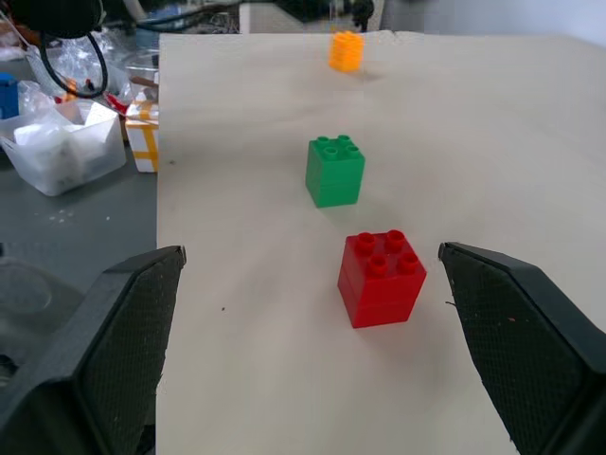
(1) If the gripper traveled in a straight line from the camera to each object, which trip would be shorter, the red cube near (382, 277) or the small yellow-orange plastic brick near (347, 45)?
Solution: the red cube
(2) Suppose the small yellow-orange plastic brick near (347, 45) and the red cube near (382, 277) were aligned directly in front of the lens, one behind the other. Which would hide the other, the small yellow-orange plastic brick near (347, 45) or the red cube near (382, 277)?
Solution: the red cube
